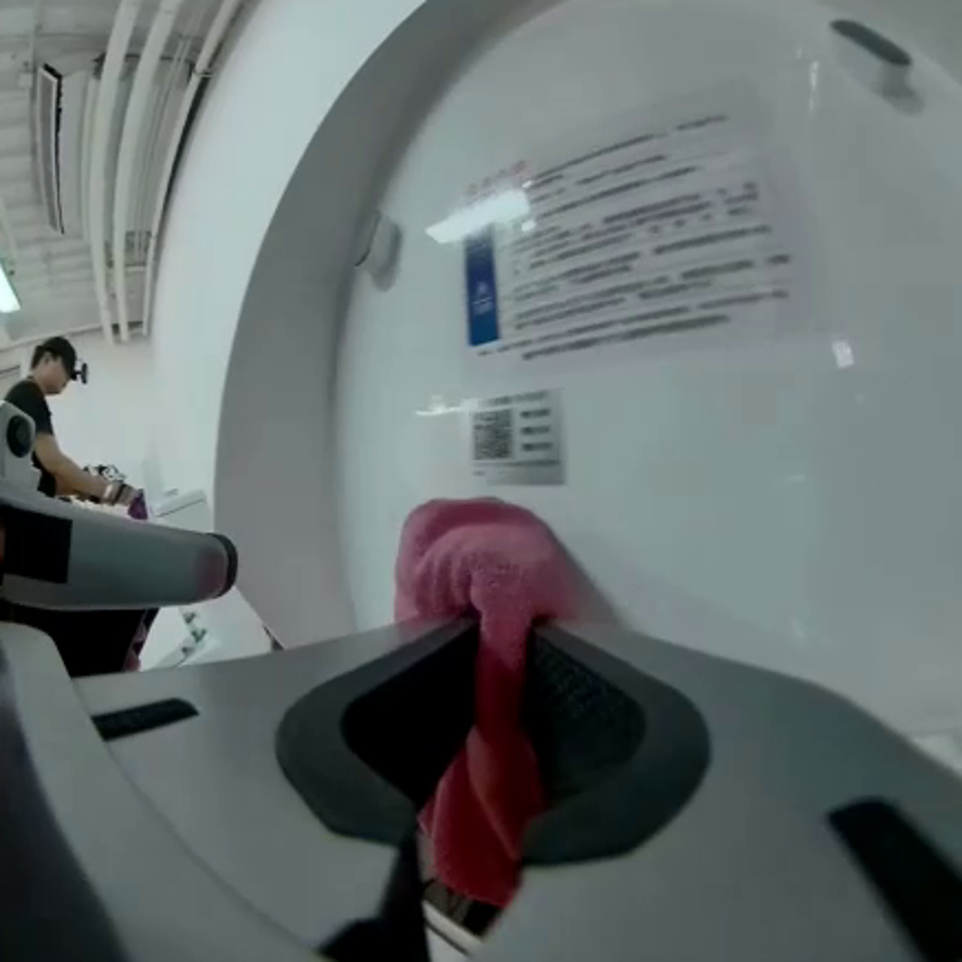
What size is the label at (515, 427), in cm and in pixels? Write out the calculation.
Real span ~ 3.7 cm
Edge pixels: (514, 395), (517, 483)
Span in pixels = sqrt((517 - 514)**2 + (483 - 395)**2) = 88 px
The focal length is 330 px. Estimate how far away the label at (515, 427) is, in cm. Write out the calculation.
Depth = focal length * real span / span in pixels = 330 * 3.7 / 88 = 13.9 cm
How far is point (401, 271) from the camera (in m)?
0.168
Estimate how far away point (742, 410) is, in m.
0.094
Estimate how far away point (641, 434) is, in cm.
11.2
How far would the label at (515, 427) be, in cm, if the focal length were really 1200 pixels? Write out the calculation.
Depth = focal length * real span / span in pixels = 1200 * 3.7 / 88 = 50.5 cm
